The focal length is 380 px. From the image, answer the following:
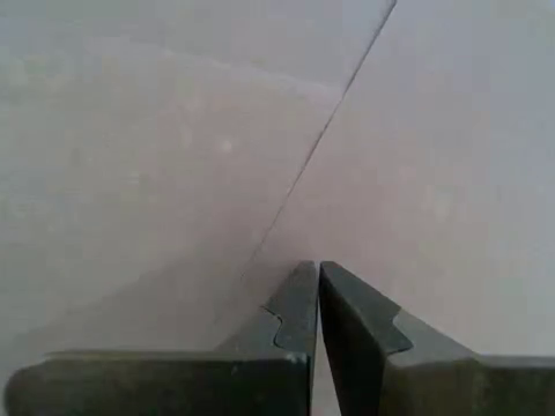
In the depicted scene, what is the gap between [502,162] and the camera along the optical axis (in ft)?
0.534

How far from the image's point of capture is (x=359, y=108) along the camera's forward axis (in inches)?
5.79

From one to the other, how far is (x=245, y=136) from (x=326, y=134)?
3.1cm

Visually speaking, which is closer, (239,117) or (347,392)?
(347,392)

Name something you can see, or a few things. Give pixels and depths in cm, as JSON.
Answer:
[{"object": "dark grey sheet", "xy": [131, 173], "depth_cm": 11.7}]

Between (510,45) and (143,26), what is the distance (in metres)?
0.157

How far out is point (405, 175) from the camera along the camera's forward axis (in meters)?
0.149

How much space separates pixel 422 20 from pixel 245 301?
0.455 feet

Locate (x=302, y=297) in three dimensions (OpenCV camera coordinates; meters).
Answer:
(0.005, 0.018, 0.077)

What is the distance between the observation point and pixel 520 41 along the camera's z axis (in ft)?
0.560

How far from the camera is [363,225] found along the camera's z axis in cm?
14.0

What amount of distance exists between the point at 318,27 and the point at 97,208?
108 mm

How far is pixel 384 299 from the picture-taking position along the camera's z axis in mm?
77

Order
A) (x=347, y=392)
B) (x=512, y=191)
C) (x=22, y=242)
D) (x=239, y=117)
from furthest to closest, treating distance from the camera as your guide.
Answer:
1. (x=512, y=191)
2. (x=239, y=117)
3. (x=22, y=242)
4. (x=347, y=392)

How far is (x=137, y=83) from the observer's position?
0.400 feet

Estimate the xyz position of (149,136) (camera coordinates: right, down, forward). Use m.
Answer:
(-0.041, -0.023, 0.121)

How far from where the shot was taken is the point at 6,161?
0.350 feet

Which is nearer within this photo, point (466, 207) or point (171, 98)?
point (171, 98)
